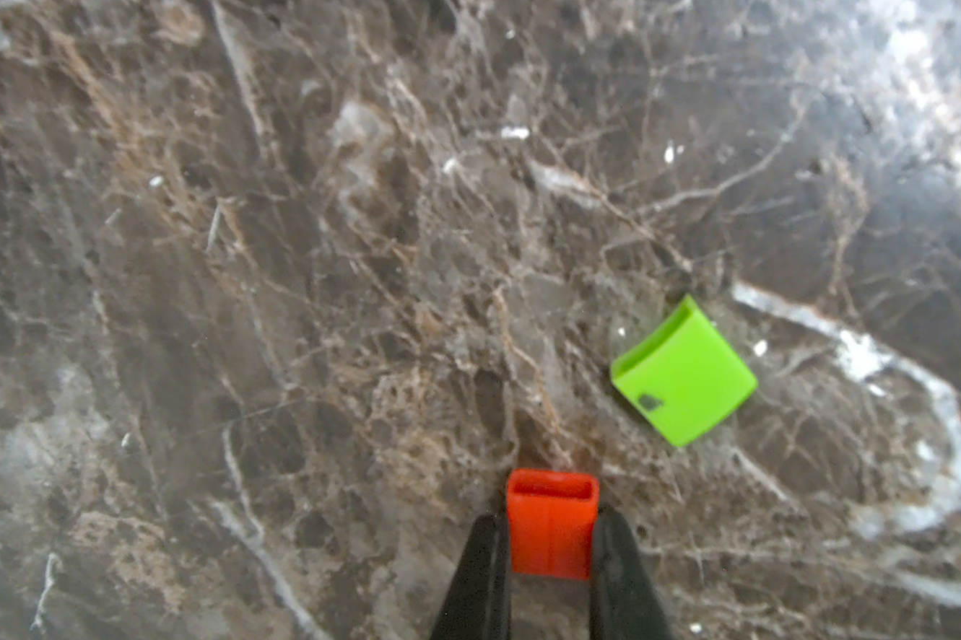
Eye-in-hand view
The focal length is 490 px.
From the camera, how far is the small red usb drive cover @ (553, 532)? I'd estimate 91 millimetres.
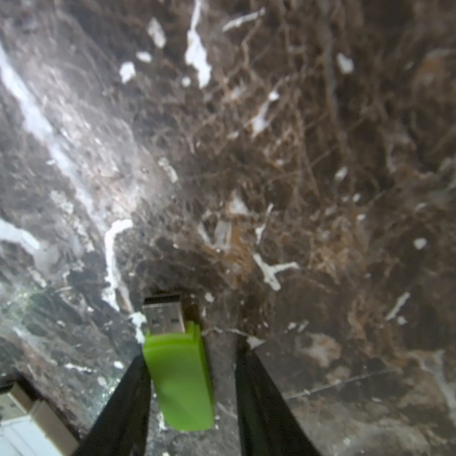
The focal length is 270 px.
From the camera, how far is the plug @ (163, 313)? I'd estimate 81 millimetres.
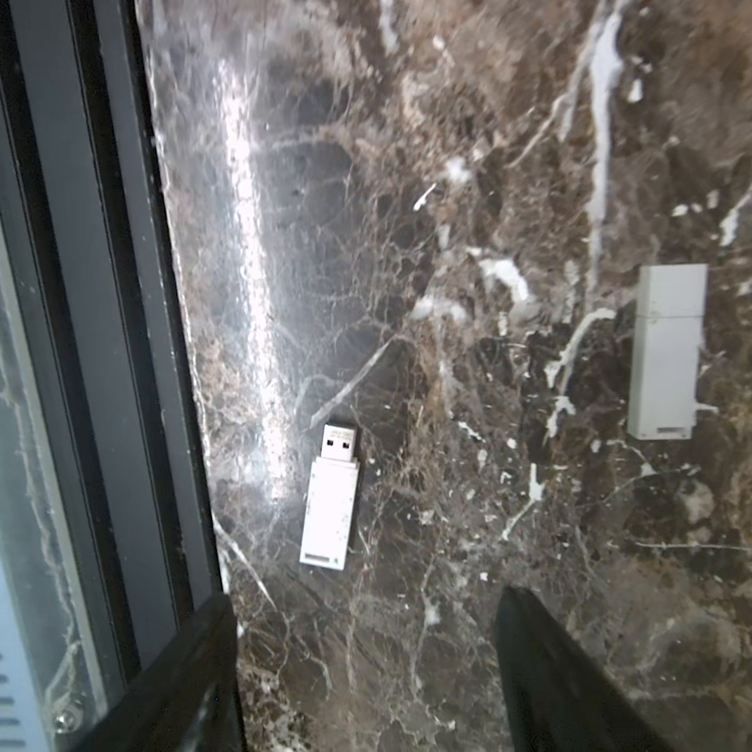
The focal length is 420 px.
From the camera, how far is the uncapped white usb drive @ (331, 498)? I'd estimate 160 millimetres.
